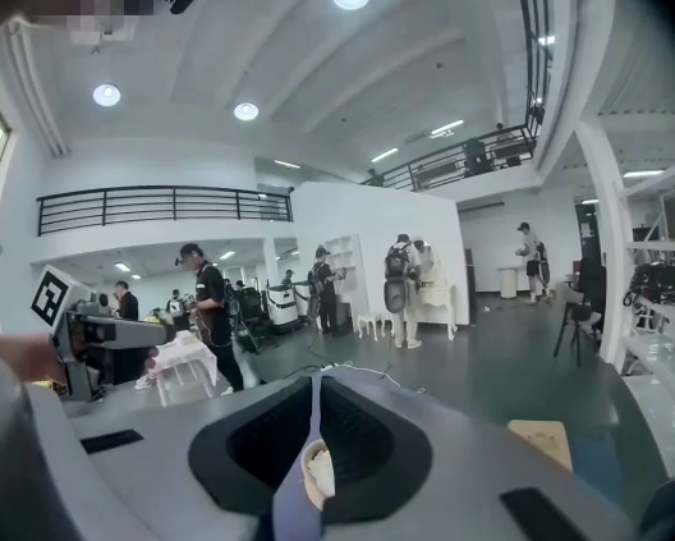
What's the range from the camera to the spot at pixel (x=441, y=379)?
1.750 m
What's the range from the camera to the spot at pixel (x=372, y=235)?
3.700 m
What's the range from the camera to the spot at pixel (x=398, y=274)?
2.501 m
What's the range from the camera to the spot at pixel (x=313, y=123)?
5.339 m
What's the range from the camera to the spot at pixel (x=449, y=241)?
2.911 m
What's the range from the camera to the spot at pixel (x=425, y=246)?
3.124 m
